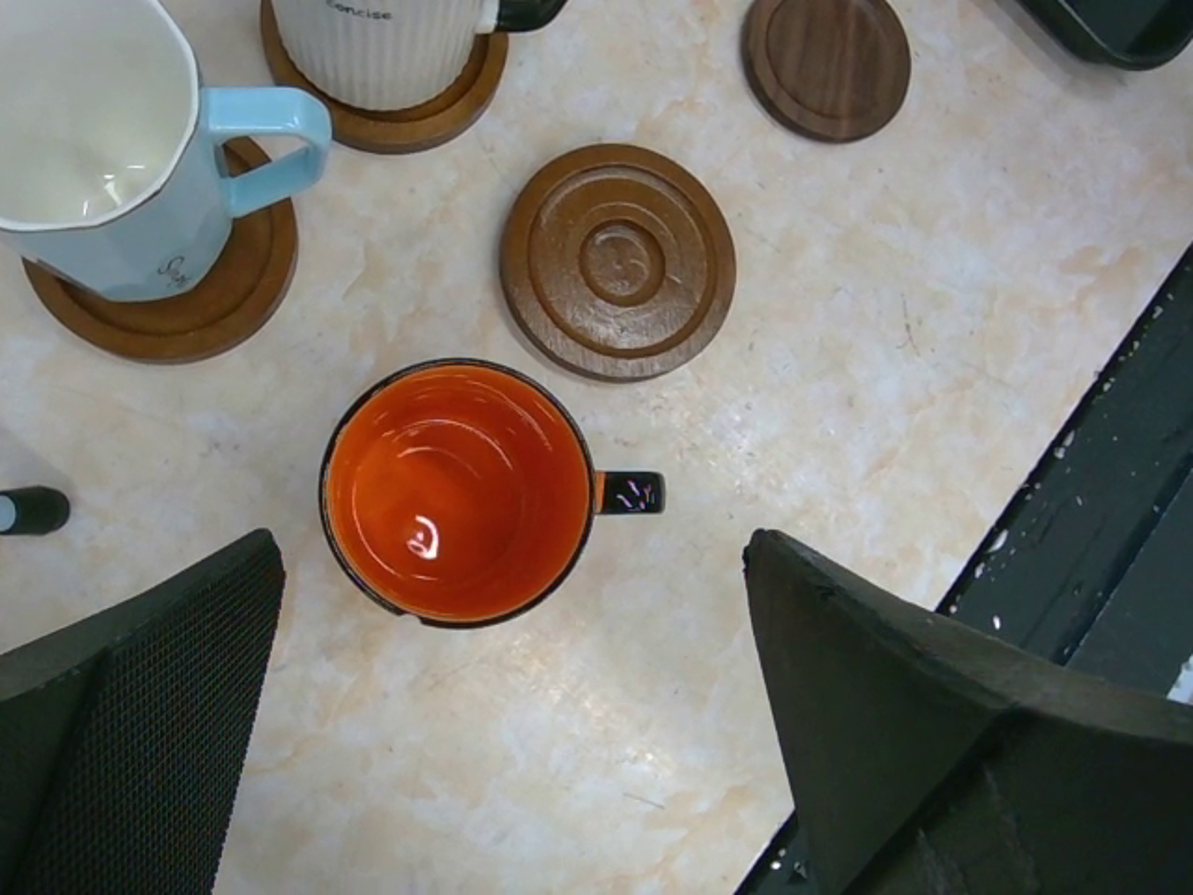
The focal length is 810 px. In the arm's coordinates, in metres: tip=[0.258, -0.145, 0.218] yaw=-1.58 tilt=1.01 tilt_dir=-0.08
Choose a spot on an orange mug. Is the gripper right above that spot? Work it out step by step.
Orange mug: at (463, 493)
Where the gripper would land: (454, 556)
Gap right in the picture ≈ 0.004 m
Gap up in the picture ≈ 0.027 m
Picture right, in the arm's axes = (cos(yaw), sin(yaw)) = (cos(-1.58), sin(-1.58)) = (-0.009, -1.000)
Picture up, in the arm's axes = (-sin(yaw), cos(yaw)) = (1.000, -0.009)
Move = gap right × picture right + gap up × picture up = 0.004 × (-0.009, -1.000) + 0.027 × (1.000, -0.009) = (0.027, -0.004) m
Goal = tip + move = (0.258, -0.145) + (0.027, -0.004) = (0.285, -0.149) m
Distance to move = √(0.027² + (-0.004)²) = 0.027 m
Lined up (within 0.02 m)? 0.027 ≥ 0.02, so no
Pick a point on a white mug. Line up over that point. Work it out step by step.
White mug: at (56, 122)
Where the gripper would land: (454, 556)
Gap right in the picture ≈ -0.148 m
Gap up in the picture ≈ 0.153 m
Picture right, in the arm's axes = (cos(yaw), sin(yaw)) = (cos(-1.58), sin(-1.58)) = (-0.009, -1.000)
Picture up, in the arm's axes = (-sin(yaw), cos(yaw)) = (1.000, -0.009)
Move = gap right × picture right + gap up × picture up = -0.148 × (-0.009, -1.000) + 0.153 × (1.000, -0.009) = (0.154, 0.147) m
Goal = tip + move = (0.258, -0.145) + (0.154, 0.147) = (0.412, 0.002) m
Distance to move = √(0.154² + 0.147²) = 0.213 m
Lined up before moving (within 0.02 m)? 0.213 ≥ 0.02, so no
